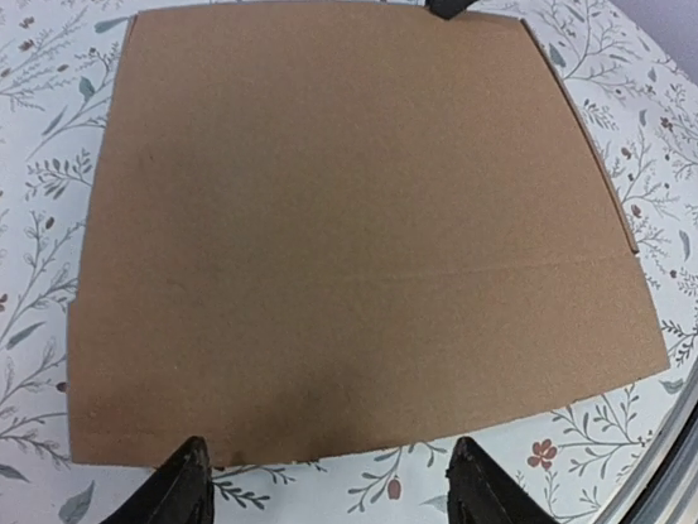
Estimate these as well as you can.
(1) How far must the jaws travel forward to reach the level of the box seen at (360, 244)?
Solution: 3in
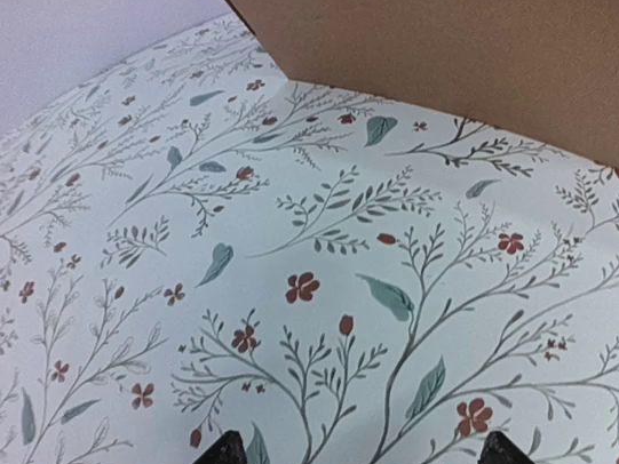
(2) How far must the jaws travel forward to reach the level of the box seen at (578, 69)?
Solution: 5in
